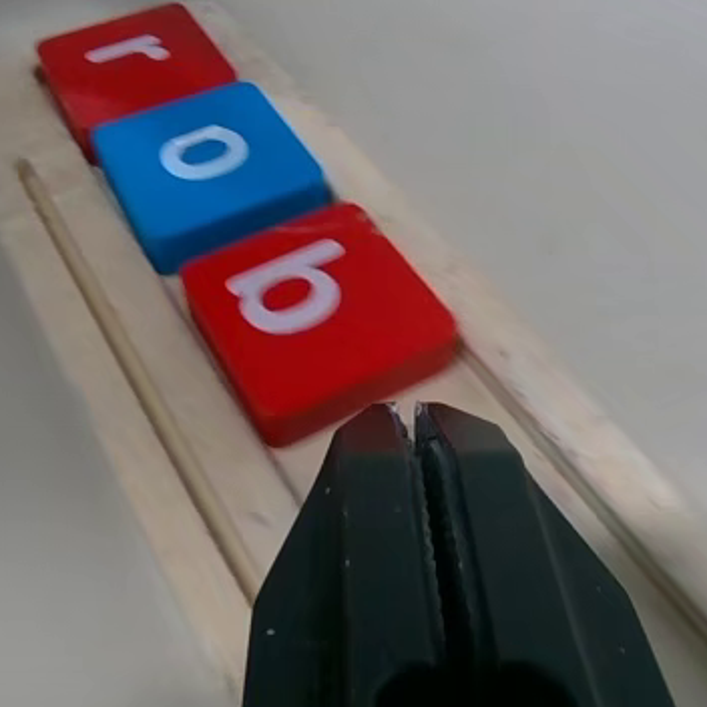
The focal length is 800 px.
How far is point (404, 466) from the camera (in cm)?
7.9
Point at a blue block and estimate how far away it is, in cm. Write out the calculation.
Position in the image: (207, 169)
Opposite edges: (121, 206), (290, 131)
Size in the image = sqrt((290 - 121)^2 + (206 - 131)^2) = 185 px
Physical size: about 3.1 cm
Depth = focal length * physical size / size in the image = 800 * 3.1 / 185 = 13.4 cm
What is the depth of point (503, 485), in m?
0.076
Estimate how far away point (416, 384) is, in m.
0.113
